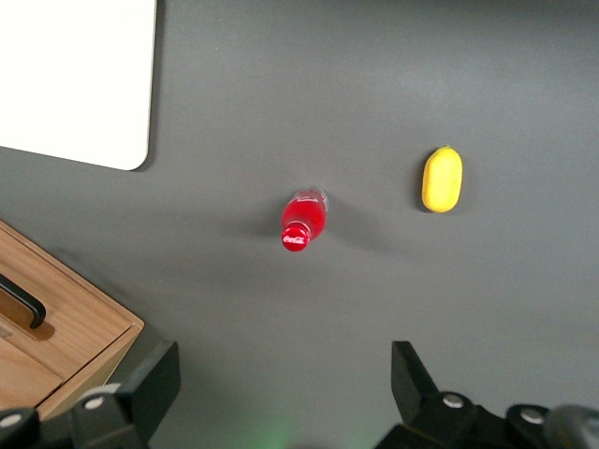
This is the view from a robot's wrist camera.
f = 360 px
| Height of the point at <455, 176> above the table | 5 centimeters |
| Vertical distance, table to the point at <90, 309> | 5 centimeters |
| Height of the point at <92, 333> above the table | 8 centimeters |
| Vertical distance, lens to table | 52 centimeters |
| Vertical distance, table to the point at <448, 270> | 0 centimeters |
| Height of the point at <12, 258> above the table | 5 centimeters |
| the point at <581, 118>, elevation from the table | 0 centimeters |
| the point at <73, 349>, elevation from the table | 12 centimeters |
